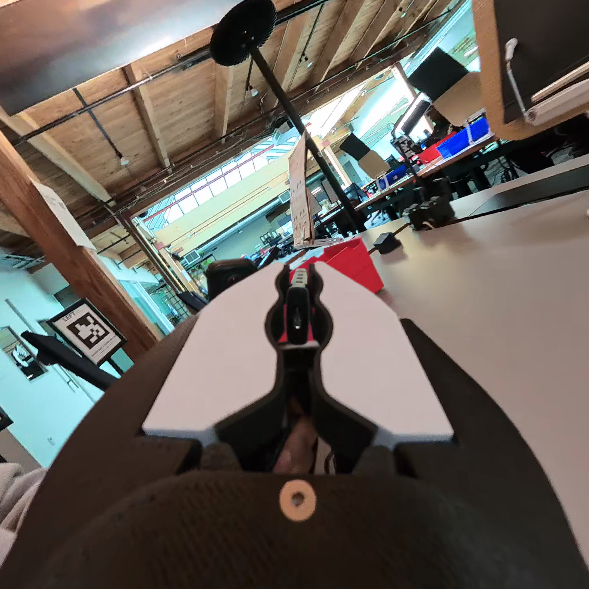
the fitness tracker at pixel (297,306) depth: 126 mm
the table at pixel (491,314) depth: 316 mm
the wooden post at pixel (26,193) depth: 1672 mm
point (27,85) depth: 1845 mm
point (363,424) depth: 67 mm
